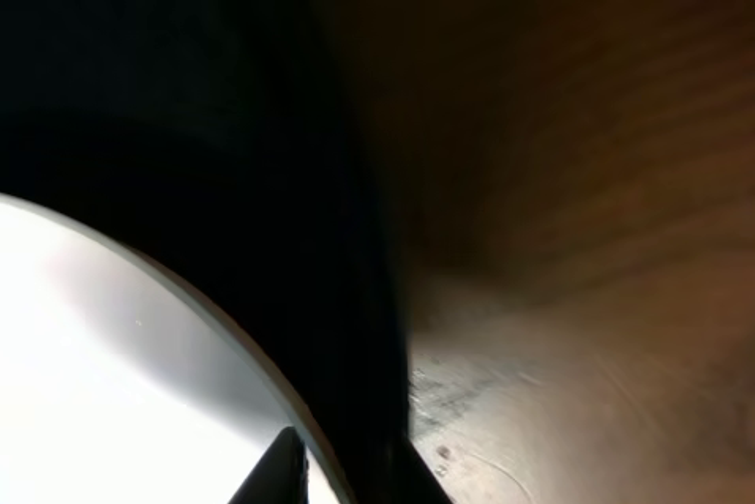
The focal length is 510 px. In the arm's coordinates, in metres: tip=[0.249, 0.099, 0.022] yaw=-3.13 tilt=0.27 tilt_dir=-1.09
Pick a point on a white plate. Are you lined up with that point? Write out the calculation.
White plate: at (21, 364)
Going straight down, the gripper lands at: (350, 395)
Error right in the picture ≈ -0.090 m
Error up in the picture ≈ 0.004 m
Picture right, in the arm's axes = (cos(yaw), sin(yaw)) = (cos(-3.13), sin(-3.13)) = (-1.000, -0.012)
Picture up, in the arm's axes = (-sin(yaw), cos(yaw)) = (0.012, -1.000)
Move = error right * picture right + error up * picture up = -0.090 * (-1.000, -0.012) + 0.004 * (0.012, -1.000) = (0.090, -0.003) m
Goal = tip + move = (0.249, 0.099) + (0.090, -0.003) = (0.339, 0.096) m
Distance to move = sqrt(0.090^2 + (-0.003)^2) = 0.090 m
Lined up (within 0.02 m)? 0.090 >= 0.02, so no
